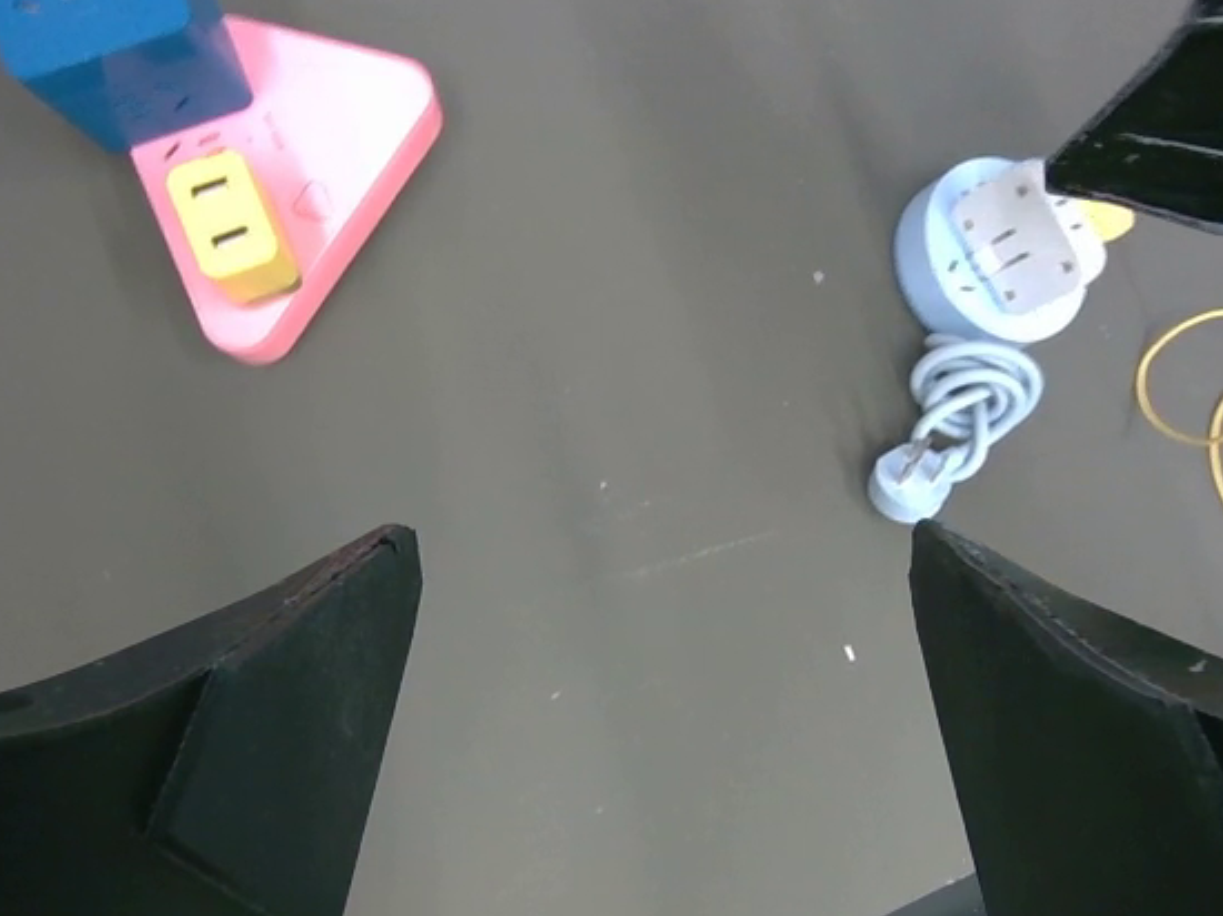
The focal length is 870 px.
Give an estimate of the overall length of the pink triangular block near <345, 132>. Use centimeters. 11.7 cm
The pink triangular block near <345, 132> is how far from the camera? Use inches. 13.5 in
